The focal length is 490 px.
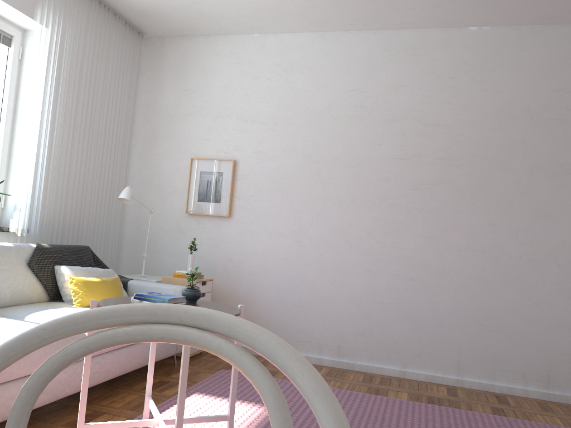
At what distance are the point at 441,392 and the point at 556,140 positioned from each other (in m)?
2.13

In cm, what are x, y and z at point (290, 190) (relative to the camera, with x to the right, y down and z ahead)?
(4, -28, 439)

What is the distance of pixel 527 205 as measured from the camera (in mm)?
3859

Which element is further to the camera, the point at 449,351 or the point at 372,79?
the point at 372,79

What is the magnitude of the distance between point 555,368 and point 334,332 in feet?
5.54

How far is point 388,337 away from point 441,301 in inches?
20.5

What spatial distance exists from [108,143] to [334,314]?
2475 mm

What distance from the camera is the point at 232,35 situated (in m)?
4.64

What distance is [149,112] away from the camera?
4.82m

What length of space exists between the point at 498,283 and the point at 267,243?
193 cm

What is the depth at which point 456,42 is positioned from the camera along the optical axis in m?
4.09

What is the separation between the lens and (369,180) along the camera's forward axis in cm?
420

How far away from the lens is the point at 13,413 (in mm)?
447

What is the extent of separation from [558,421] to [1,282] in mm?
3625

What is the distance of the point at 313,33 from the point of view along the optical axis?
4.43m

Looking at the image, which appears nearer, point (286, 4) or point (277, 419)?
point (277, 419)

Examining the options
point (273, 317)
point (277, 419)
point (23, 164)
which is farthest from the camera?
point (273, 317)

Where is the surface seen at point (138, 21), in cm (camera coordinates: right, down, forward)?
(-135, -185, 453)

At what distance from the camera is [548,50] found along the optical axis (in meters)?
3.89

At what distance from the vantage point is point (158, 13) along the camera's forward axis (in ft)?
14.2

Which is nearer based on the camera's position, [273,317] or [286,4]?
[286,4]

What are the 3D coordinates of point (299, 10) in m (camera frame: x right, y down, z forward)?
(0.12, -1.74, 4.04)

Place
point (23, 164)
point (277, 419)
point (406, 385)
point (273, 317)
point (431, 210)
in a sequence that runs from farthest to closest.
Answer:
point (273, 317), point (431, 210), point (406, 385), point (23, 164), point (277, 419)
